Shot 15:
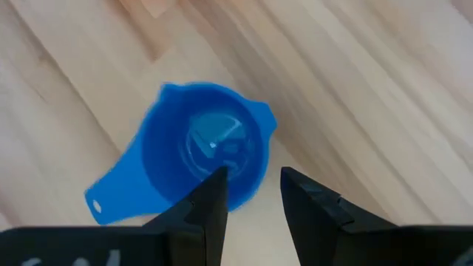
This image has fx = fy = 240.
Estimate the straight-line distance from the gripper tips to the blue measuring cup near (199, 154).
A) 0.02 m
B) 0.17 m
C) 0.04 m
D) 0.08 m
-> D)
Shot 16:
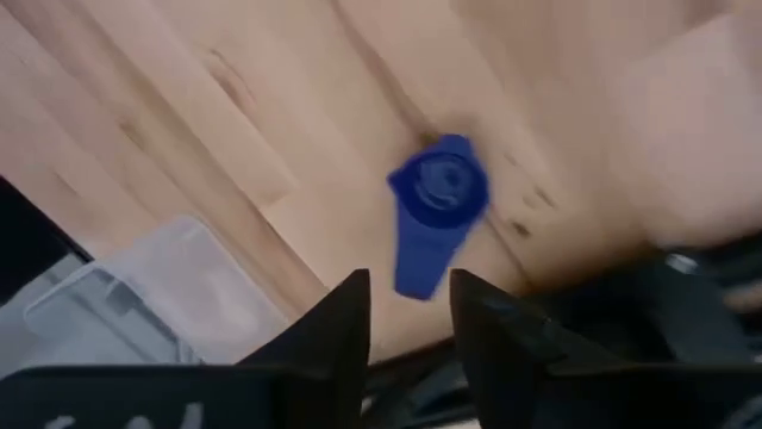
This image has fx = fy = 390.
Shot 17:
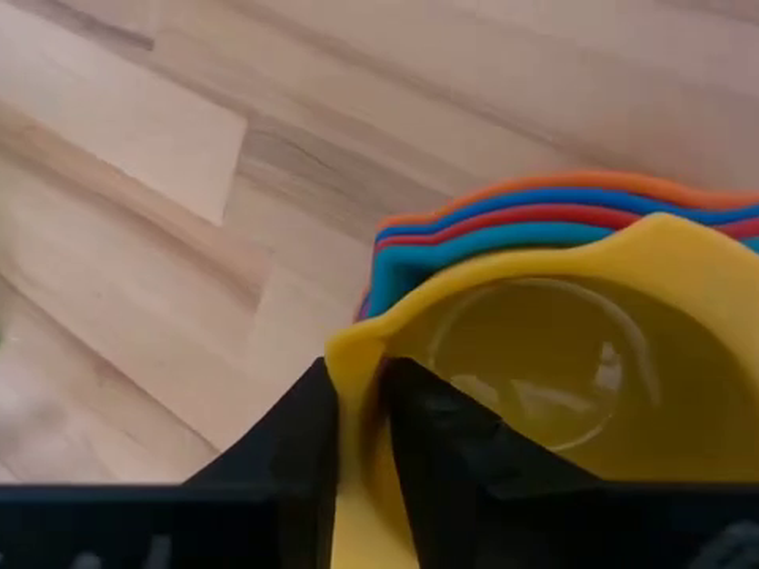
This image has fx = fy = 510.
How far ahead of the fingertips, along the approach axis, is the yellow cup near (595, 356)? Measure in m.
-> 0.01 m
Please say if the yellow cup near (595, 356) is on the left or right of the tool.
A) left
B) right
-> B)
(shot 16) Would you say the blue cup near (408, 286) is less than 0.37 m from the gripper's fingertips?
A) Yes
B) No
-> A)
